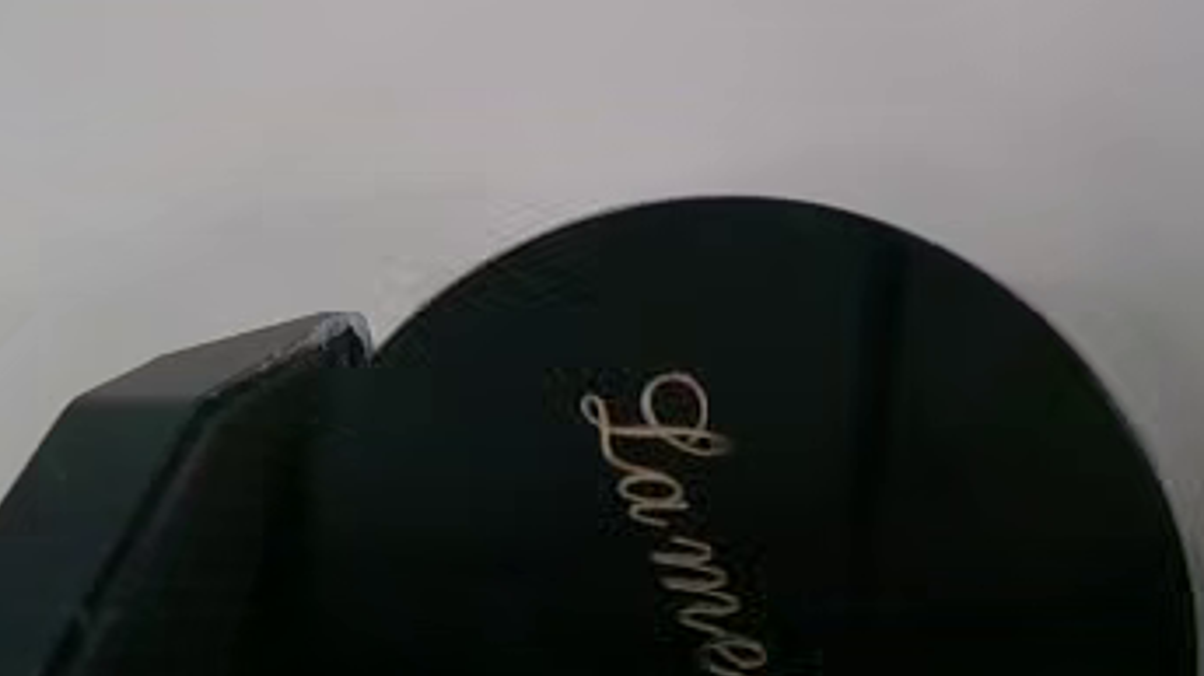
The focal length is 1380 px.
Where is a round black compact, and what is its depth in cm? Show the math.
Pixel: (736, 604)
Endpoints: (292, 647), (1191, 647)
Apparent size = 1191 − 292 = 899 px
Physical size ≈ 4.9 cm
Depth = focal length × physical size / apparent size = 1380 × 4.9 / 899 = 7.5 cm
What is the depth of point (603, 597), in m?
0.08
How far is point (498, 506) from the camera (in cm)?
7.8
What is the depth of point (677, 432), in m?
0.08
